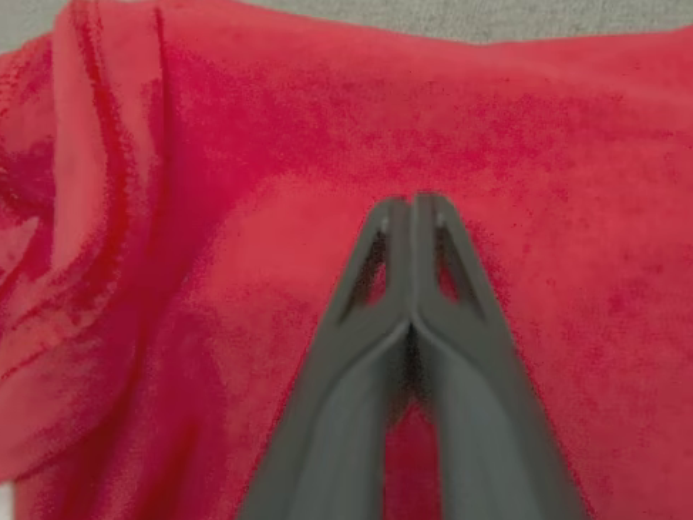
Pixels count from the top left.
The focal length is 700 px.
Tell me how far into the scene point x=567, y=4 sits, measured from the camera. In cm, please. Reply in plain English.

As far as I can tell, point x=567, y=4 is 18.5cm from the camera.

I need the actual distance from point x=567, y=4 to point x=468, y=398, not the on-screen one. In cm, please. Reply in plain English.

distance from point x=567, y=4 to point x=468, y=398 is roughly 14.9cm

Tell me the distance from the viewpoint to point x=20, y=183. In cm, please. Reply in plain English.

Along the camera's viewing axis, point x=20, y=183 is 14.7cm out.

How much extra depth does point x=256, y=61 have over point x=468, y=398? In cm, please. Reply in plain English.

The depth of point x=256, y=61 exceeds that of point x=468, y=398 by 6.5cm.

